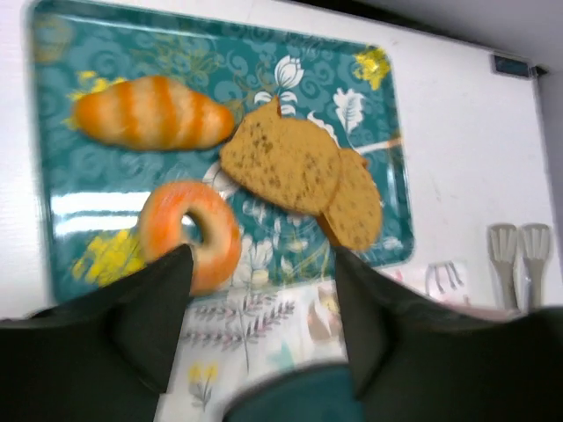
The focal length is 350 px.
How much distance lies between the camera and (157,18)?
0.32 metres

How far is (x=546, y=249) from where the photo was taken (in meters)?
0.56

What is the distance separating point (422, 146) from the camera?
460 millimetres

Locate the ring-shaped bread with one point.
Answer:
(189, 233)

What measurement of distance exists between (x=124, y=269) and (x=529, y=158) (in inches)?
24.84

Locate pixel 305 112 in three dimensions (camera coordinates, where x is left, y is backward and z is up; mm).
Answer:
(-34, -380, 112)

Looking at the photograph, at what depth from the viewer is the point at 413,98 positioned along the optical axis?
1.511 ft

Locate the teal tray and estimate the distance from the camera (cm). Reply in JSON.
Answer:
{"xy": [53, 176], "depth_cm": 27.4}

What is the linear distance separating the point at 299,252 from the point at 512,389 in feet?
1.05

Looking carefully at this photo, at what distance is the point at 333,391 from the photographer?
0.35 meters

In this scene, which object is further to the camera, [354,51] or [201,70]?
[354,51]

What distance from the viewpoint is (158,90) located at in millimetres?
281

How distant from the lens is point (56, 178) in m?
0.28

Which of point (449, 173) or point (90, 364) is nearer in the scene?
point (90, 364)

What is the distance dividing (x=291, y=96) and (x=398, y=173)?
164mm

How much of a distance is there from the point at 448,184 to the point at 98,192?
16.96 inches

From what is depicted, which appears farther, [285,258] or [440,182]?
[440,182]

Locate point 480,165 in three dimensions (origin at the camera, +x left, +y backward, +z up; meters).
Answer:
(-0.307, -0.510, 0.073)

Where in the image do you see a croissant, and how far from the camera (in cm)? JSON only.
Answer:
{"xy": [149, 110], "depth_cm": 27.6}

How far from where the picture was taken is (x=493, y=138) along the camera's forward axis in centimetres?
53.0
